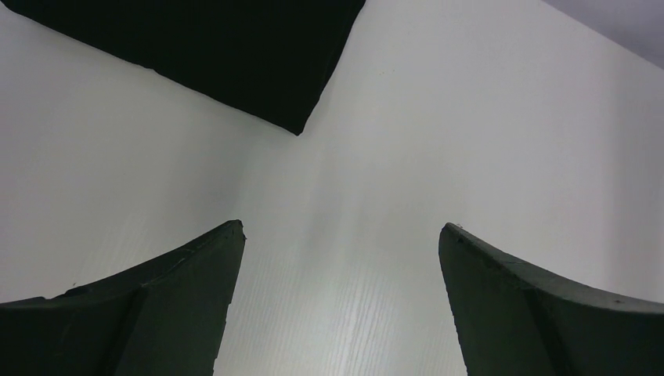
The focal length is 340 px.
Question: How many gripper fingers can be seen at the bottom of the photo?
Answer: Two

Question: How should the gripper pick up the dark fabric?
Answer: Pinch it gently by an edge or corner and lift it slowly so it doesn't slip or bunch up.

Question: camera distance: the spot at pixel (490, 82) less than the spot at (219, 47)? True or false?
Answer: false

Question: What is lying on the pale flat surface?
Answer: A piece of black fabric is lying on the pale surface.

